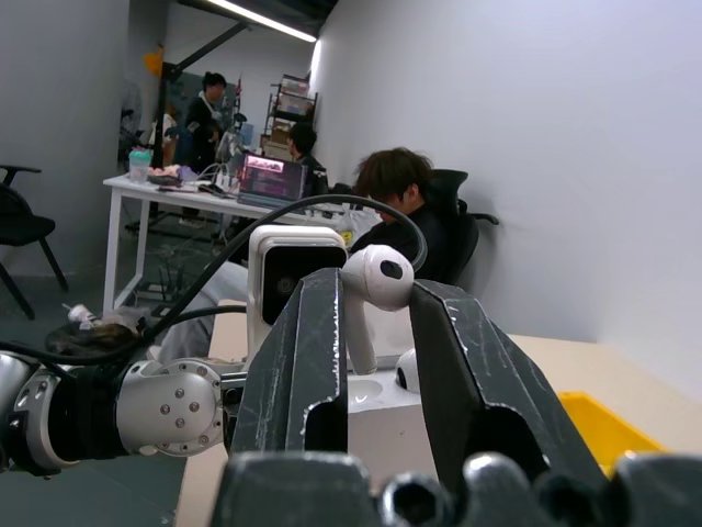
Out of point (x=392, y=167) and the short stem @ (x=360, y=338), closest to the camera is the short stem @ (x=360, y=338).
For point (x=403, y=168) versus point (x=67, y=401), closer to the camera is point (x=67, y=401).
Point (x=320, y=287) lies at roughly 8.3cm from the camera.
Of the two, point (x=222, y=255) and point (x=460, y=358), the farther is point (x=222, y=255).
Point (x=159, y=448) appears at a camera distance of 25.3cm.
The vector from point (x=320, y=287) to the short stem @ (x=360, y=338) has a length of 3.3cm.
